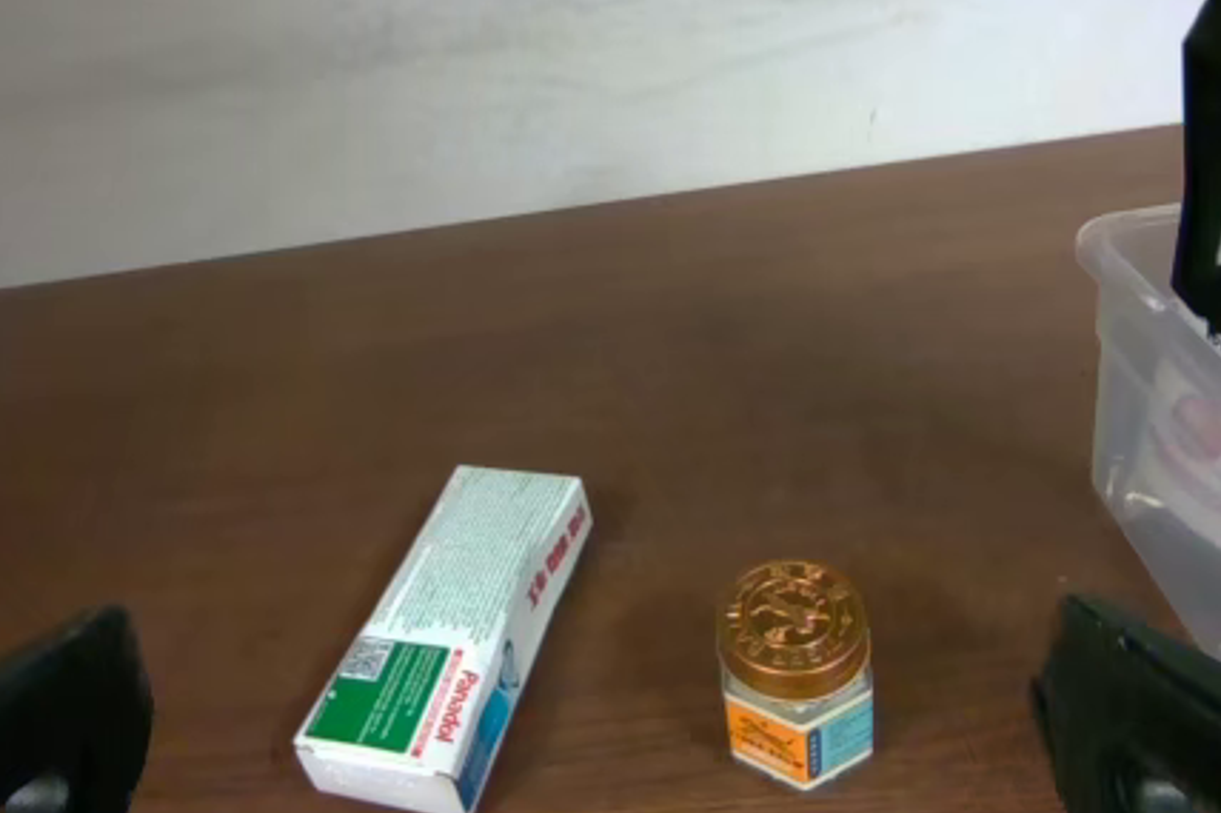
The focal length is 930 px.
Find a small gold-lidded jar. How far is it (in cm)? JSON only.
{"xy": [791, 614], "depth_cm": 24.2}
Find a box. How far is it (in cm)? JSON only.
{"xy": [400, 737], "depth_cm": 25.1}
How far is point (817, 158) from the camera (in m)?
0.611
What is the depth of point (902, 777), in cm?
25.0
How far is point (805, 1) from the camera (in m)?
0.563
